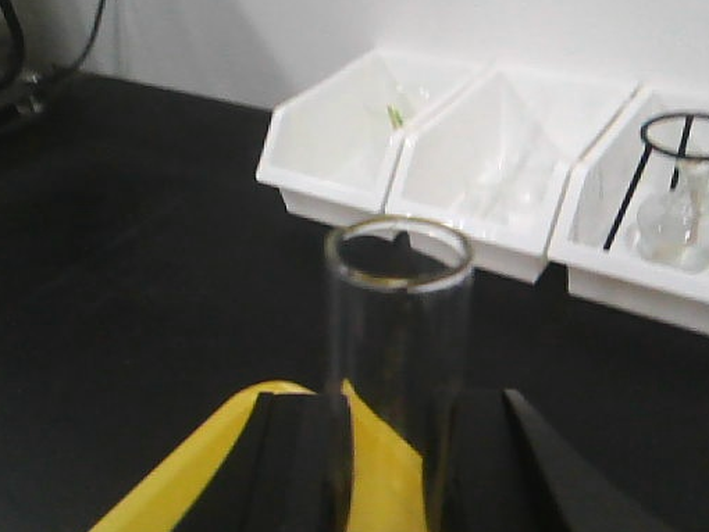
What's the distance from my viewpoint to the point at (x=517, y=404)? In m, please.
About 0.104 meters
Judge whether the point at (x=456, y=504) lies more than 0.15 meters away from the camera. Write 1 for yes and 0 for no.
0
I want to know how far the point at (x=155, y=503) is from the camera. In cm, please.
About 44.4 centimeters
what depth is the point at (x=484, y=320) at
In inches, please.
About 22.7 inches
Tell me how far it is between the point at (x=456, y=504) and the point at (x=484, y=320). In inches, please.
About 19.7 inches
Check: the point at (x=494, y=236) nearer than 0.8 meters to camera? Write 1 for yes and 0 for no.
1
